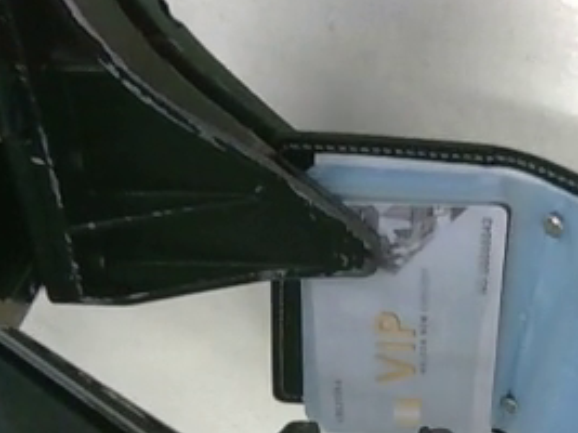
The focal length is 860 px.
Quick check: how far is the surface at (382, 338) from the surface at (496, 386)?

0.037m

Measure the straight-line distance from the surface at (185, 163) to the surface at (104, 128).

0.020m

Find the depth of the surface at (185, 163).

0.219m

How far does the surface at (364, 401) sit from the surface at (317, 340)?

0.025m

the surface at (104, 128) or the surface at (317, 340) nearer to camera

the surface at (104, 128)

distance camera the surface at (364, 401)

0.254m

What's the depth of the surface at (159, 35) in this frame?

0.221m

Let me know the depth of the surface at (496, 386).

0.241m

